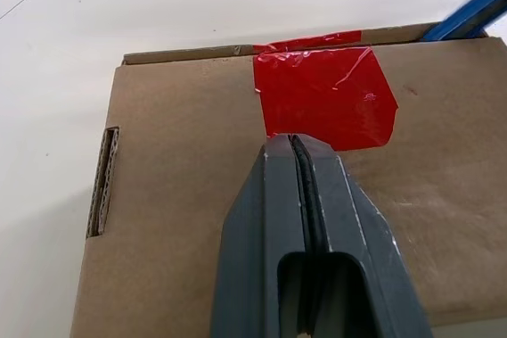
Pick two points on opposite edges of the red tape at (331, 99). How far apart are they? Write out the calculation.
Real size ≈ 4.3 cm
Opposite edges: (261, 104), (393, 96)
Size in pixels = √((393 − 261)² + (104 − 96)²) = 132 px
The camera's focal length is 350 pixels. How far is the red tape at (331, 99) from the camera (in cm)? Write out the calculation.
Depth = focal length × real size ÷ size in pixels = 350 × 4.3 ÷ 132 = 11.4 cm
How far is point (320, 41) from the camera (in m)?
0.13
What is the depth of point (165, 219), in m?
0.09
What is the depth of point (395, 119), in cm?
11.1
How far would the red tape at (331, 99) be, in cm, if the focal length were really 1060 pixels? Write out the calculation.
Depth = focal length × real size ÷ size in pixels = 1060 × 4.3 ÷ 132 = 34.5 cm
